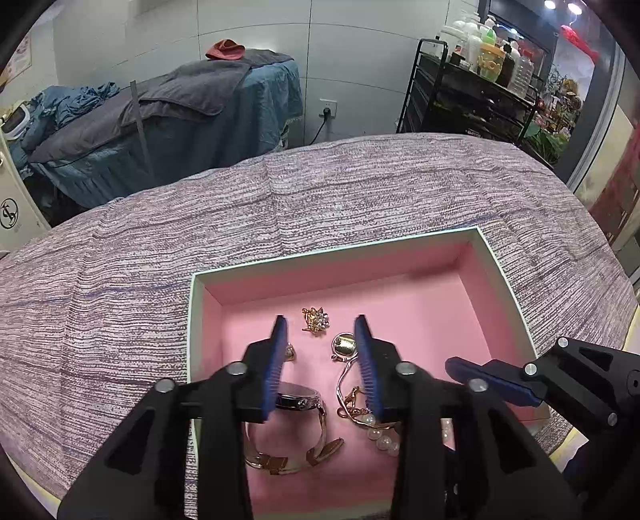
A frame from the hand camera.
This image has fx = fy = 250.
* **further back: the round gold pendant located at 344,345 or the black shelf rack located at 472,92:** black shelf rack
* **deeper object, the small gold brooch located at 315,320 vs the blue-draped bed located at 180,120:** blue-draped bed
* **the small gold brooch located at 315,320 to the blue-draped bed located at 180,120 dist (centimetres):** 62.8
